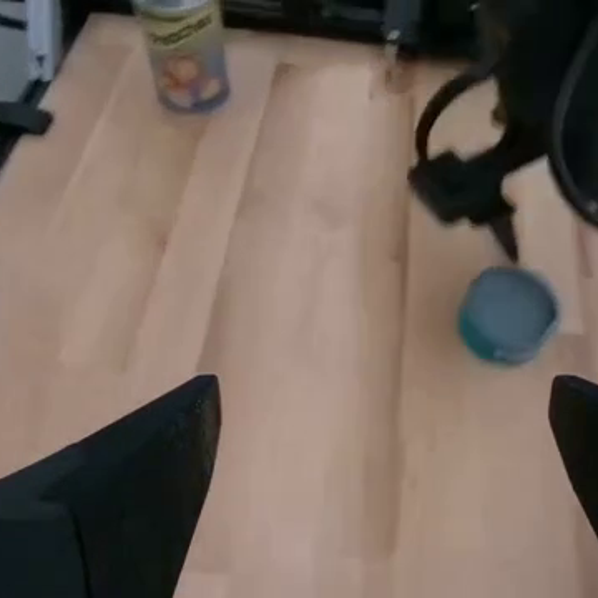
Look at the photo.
The distance separating the can at pixel column 178, row 72 from the fingertips is 429 mm.
